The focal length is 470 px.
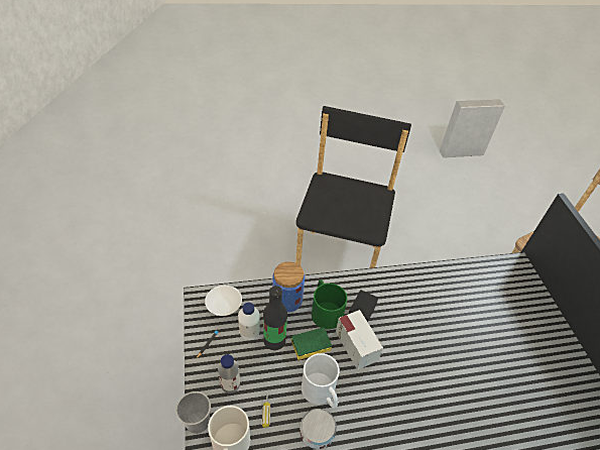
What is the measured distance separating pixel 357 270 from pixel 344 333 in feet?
0.870

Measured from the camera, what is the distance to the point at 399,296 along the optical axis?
137.6cm

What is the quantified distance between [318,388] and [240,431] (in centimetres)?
20.9

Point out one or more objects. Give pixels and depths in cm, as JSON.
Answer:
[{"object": "bowl", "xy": [223, 300], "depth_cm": 133.2}, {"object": "can", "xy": [318, 429], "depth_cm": 106.1}, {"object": "mug", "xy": [328, 301], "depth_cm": 134.1}, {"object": "jar", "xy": [289, 284], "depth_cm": 122.5}]

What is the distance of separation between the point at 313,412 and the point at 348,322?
0.248 metres

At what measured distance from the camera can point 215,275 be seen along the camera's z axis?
8.372ft

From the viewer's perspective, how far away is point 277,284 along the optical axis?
1.243 metres

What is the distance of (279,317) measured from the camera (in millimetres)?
1130

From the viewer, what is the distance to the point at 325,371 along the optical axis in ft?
3.861

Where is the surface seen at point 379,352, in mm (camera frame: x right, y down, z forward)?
(206, 333, 1186)

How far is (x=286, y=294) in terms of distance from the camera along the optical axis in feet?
4.093

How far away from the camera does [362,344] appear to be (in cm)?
117.6

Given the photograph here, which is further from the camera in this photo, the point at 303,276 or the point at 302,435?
the point at 303,276

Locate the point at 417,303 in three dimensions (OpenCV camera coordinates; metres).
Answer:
(0.350, 0.235, 1.362)

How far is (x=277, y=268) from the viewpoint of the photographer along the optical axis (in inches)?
49.52

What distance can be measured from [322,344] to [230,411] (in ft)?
0.990

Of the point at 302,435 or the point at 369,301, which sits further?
the point at 369,301

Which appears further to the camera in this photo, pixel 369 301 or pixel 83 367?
pixel 83 367
